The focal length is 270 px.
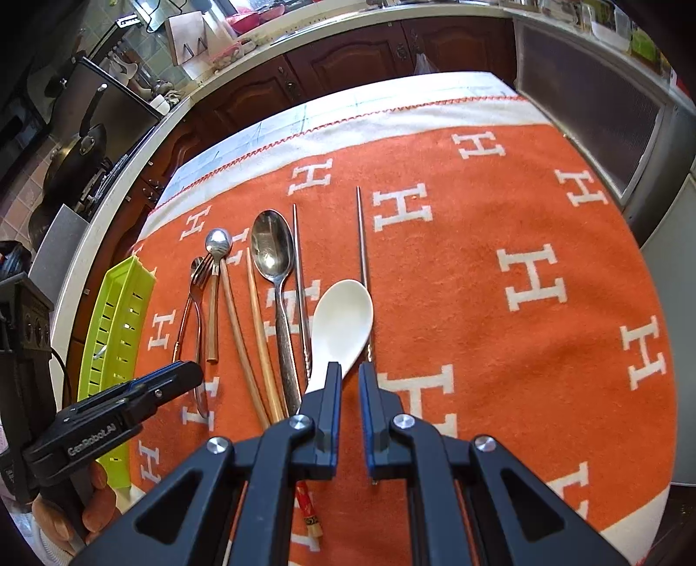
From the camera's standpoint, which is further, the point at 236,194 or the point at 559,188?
the point at 236,194

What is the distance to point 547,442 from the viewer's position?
0.103m

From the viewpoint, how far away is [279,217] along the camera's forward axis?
0.681 ft

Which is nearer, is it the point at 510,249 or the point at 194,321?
the point at 510,249

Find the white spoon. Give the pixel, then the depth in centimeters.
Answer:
(342, 316), 16.4 centimeters

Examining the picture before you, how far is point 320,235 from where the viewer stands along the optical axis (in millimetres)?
212

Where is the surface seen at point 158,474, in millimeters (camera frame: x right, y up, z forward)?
(-187, -171, 169)

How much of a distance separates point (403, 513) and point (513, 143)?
314 mm

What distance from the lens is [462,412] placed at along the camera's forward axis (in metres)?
0.128

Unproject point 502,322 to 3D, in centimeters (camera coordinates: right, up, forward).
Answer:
(9.2, -1.3, 14.1)

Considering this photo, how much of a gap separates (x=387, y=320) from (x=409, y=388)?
0.146 ft

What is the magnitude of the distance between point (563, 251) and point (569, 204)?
2.09 inches

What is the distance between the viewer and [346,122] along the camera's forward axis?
0.922 feet

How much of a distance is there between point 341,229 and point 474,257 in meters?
0.104

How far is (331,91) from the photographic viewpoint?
659 millimetres

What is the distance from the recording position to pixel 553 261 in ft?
0.464

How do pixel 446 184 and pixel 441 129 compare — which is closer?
pixel 446 184

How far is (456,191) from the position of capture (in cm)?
18.9
